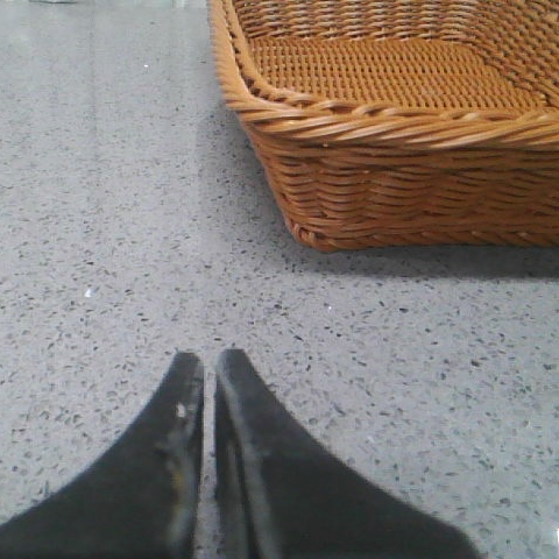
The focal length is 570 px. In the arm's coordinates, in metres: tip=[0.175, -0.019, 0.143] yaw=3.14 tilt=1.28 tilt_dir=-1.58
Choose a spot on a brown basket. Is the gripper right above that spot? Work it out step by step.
Brown basket: at (394, 153)
Where the gripper would land: (194, 523)
Gap right in the image ≈ 0.060 m
Gap up in the image ≈ 0.096 m
Image right, in the arm's axes = (cos(yaw), sin(yaw)) = (cos(3.14), sin(3.14)) = (-1.000, 0.002)
Image up, in the arm's axes = (-sin(yaw), cos(yaw)) = (-0.002, -1.000)
Move = gap right · image right + gap up · image up = 0.060 · (-1.000, 0.002) + 0.096 · (-0.002, -1.000) = (-0.060, -0.096) m
Target = tip + move = (0.175, -0.019) + (-0.060, -0.096) = (0.115, -0.115) m
Length of the move = √((-0.060)² + (-0.096)²) = 0.113 m
Lined up (within 0.02 m)? 0.113 ≥ 0.02, so no
